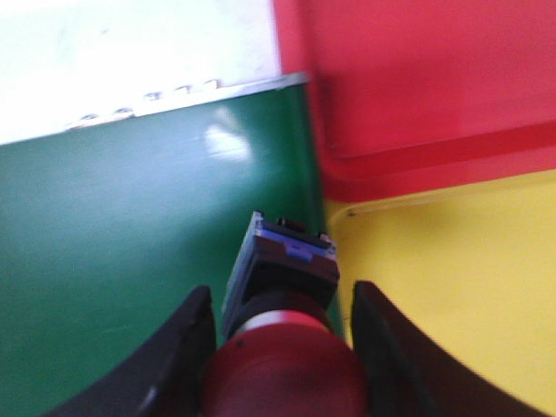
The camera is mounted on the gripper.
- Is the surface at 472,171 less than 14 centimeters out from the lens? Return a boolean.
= false
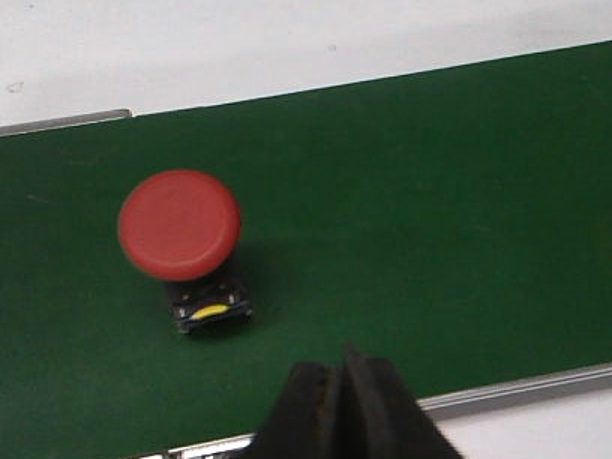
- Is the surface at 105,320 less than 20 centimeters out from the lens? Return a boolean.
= false
